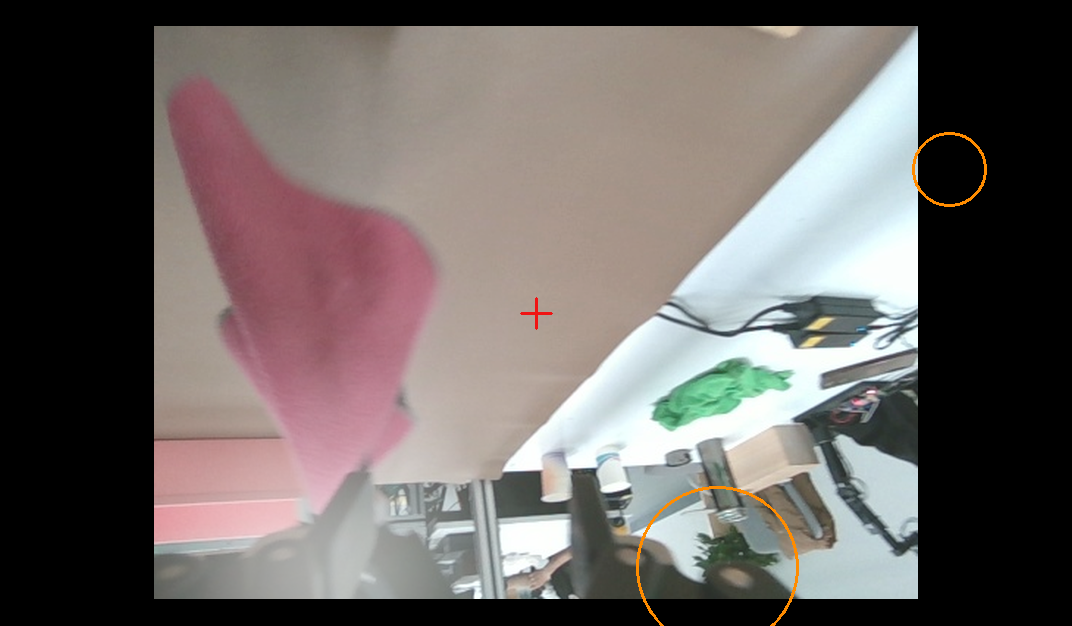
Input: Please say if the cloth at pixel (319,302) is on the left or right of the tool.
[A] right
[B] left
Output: B
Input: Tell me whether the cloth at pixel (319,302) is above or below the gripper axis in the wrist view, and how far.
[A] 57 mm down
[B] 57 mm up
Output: B
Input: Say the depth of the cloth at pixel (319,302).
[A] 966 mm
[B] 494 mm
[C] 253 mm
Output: C
